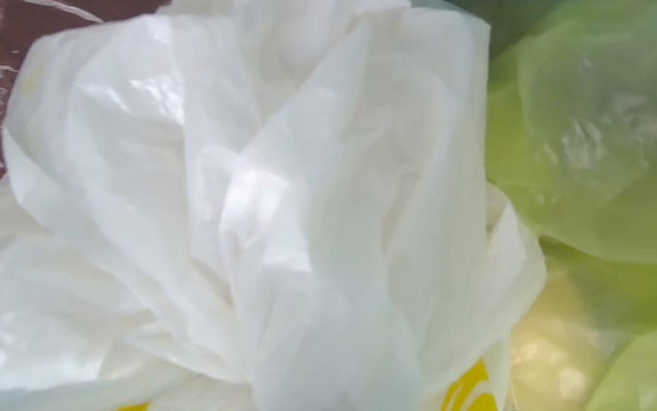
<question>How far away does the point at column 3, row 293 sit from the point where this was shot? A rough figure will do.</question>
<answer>0.12 m</answer>
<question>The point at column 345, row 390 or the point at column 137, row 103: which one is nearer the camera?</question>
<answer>the point at column 345, row 390</answer>
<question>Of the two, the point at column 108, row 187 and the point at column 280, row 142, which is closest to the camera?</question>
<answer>the point at column 280, row 142</answer>
